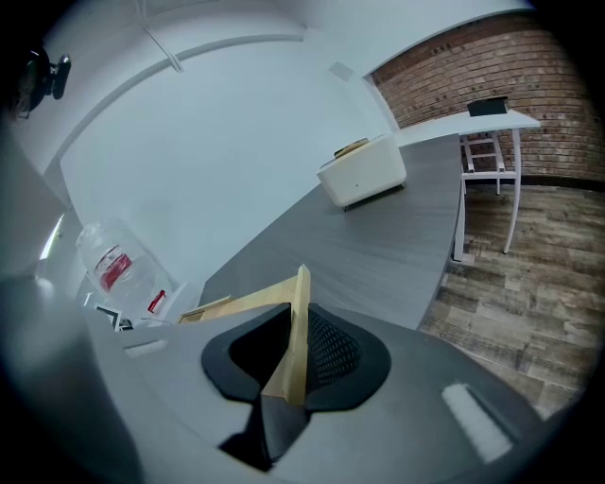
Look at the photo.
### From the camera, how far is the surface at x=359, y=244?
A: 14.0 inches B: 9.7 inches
B

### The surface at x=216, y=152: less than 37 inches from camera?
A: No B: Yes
B

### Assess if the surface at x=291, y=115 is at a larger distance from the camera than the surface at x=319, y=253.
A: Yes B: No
A

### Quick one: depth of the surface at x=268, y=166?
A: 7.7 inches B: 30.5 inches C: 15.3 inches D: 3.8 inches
B

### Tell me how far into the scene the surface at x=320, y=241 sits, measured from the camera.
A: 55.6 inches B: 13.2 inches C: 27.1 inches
B

